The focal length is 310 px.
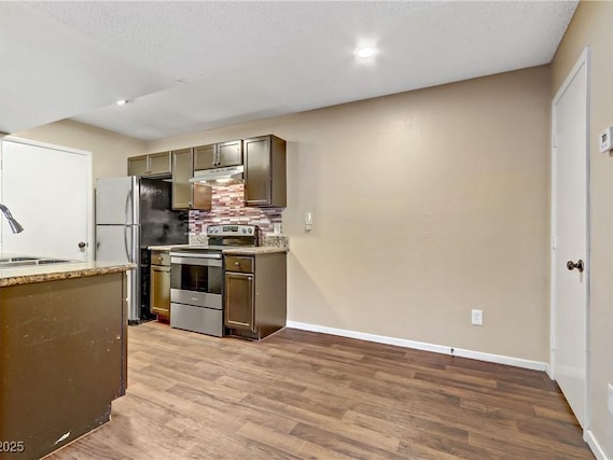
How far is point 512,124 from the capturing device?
2548 millimetres

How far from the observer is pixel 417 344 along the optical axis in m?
2.92

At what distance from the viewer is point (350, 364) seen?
8.46ft

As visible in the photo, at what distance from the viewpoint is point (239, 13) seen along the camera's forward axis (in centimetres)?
153

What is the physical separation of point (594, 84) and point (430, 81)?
52.7 inches

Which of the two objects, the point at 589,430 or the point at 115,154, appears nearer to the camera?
the point at 589,430

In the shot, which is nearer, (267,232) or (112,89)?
(112,89)

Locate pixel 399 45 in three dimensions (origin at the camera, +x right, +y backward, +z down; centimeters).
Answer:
(67, -222, -134)

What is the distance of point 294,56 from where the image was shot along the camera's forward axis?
238cm

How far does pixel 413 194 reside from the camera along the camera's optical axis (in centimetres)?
295

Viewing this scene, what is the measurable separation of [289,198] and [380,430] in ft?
8.21

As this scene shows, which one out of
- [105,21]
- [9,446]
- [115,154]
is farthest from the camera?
[115,154]

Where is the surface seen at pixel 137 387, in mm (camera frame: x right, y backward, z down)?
(-1204, -2180, 1120)

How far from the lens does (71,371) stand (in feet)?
5.20

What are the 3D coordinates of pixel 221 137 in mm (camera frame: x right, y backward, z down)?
(-1137, -4088, -1238)

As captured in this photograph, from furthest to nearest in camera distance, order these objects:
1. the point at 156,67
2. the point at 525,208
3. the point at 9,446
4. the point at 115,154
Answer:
the point at 115,154 > the point at 525,208 > the point at 156,67 > the point at 9,446

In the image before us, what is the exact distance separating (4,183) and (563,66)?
5266 millimetres

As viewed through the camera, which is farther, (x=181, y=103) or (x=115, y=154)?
(x=115, y=154)

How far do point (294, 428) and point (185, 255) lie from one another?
233 centimetres

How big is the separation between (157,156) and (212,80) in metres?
1.80

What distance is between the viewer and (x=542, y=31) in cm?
202

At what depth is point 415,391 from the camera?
2134 mm

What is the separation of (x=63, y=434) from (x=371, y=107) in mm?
3382
